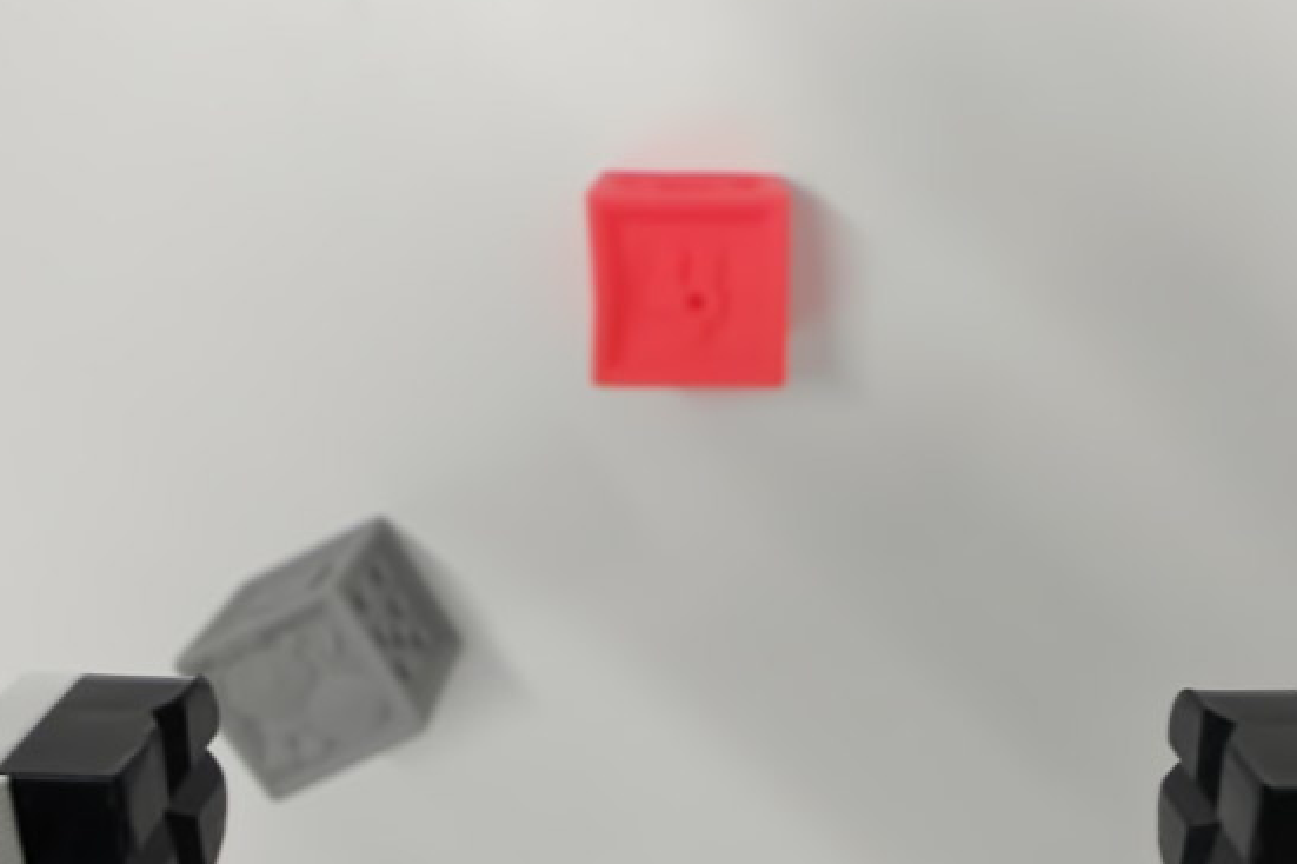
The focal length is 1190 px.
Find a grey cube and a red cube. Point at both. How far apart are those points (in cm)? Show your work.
Grey cube: pixel (330, 655), depth: about 35.3 cm
Red cube: pixel (690, 246), depth: about 32.2 cm
Offset in the image plane: about 15.8 cm
Depth offset = 35.3 - 32.2 = 3.1 cm
Total distance = sqrt(offset in the image plane^2 + depth offset^2) = sqrt(15.8^2 + 3.1^2) = 16.1 cm
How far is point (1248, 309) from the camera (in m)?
0.377
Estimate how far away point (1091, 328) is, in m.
0.378
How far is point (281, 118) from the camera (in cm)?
35.9
